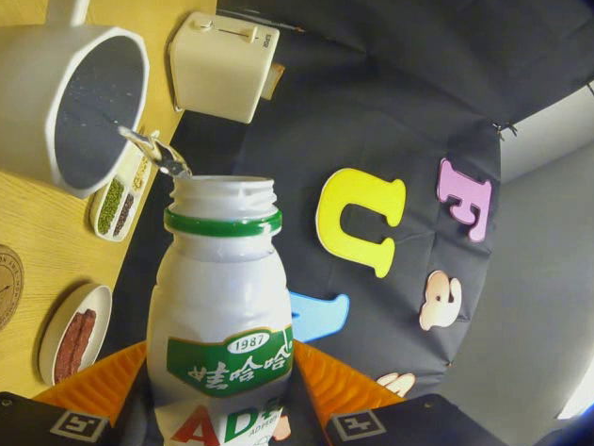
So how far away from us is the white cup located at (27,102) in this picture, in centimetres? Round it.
approximately 6 cm

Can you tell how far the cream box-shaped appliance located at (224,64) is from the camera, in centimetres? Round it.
approximately 41 cm

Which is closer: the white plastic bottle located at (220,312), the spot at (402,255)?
the white plastic bottle located at (220,312)

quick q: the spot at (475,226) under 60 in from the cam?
yes

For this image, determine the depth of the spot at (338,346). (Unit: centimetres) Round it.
approximately 85 cm

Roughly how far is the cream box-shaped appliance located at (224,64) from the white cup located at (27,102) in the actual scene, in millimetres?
approximately 417 mm

